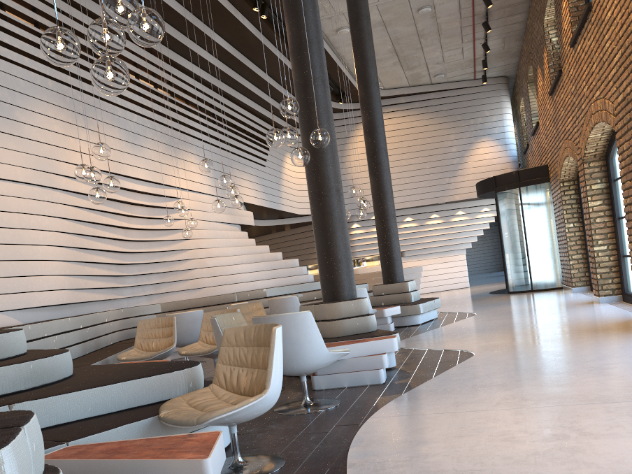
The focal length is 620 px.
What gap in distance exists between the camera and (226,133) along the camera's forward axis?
44.5ft

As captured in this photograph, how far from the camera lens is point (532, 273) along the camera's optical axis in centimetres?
1414

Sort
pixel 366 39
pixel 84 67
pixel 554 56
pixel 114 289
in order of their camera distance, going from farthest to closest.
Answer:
pixel 554 56 > pixel 366 39 > pixel 114 289 > pixel 84 67

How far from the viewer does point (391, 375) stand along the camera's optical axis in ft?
18.5

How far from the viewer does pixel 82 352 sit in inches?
309

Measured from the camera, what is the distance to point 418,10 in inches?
521

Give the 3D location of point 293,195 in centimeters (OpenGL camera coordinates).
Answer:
(-64, 119, -1801)

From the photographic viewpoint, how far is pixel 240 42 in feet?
41.1

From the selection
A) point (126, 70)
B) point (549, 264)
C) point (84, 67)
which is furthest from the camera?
point (549, 264)

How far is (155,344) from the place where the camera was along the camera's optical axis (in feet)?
24.0

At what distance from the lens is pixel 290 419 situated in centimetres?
434

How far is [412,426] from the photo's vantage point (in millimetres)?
3723

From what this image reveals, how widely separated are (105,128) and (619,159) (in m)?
6.75

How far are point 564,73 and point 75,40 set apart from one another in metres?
9.48

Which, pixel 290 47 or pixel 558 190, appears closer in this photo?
pixel 290 47

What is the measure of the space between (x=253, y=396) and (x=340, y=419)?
37.8 inches

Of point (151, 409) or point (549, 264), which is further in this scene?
point (549, 264)

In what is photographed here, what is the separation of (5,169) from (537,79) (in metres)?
11.3

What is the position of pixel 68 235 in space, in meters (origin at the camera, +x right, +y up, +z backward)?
(-3.18, 0.02, -7.85)

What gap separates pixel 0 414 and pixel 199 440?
0.98m

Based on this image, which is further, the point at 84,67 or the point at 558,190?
the point at 558,190

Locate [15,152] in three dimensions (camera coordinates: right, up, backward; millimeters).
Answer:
(-3423, 964, -7013)

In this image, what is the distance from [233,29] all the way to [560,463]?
1064 cm
